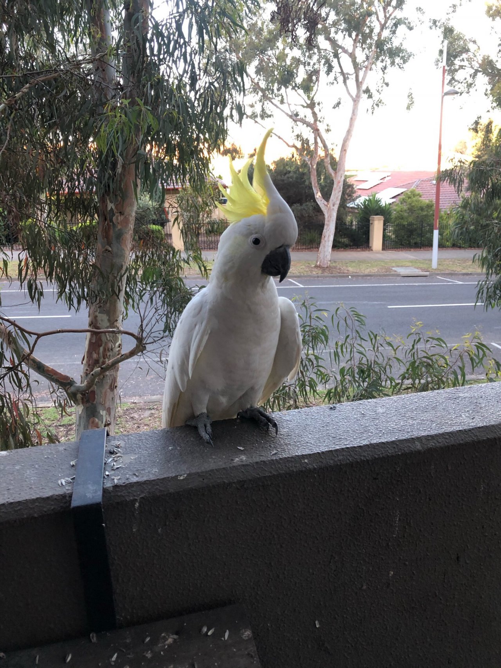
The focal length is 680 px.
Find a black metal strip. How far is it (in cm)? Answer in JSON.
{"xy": [93, 531], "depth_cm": 71.7}
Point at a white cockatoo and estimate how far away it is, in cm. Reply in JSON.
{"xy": [237, 314], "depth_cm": 92.2}
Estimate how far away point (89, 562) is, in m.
0.73
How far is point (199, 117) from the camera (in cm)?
132.7
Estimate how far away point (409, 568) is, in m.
0.82
